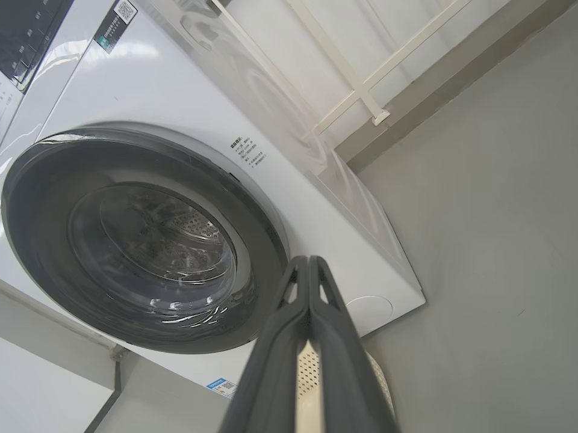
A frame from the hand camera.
in the picture how much farther away the spot at (468, 234) is than the spot at (82, 220)
[centimetres] Close to 10.2 cm.
The spot at (528, 97) vs the spot at (404, 325): is the first one farther from the camera? yes
What's the straight distance from the spot at (393, 326) over to the spot at (528, 97) (centimetres)? Approximately 71.3 cm.
How far does the camera sit from the spot at (393, 326) (centimetres)? The depth is 60.2 cm.
Depth reading at the spot at (118, 265) (centimetres)? Looks like 59.0 cm.
What's the depth to the spot at (171, 287) (centimetres)? About 59.1 cm from the camera.
distance the spot at (404, 325) and the spot at (82, 220)
[centimetres] Looks like 63.0 cm.
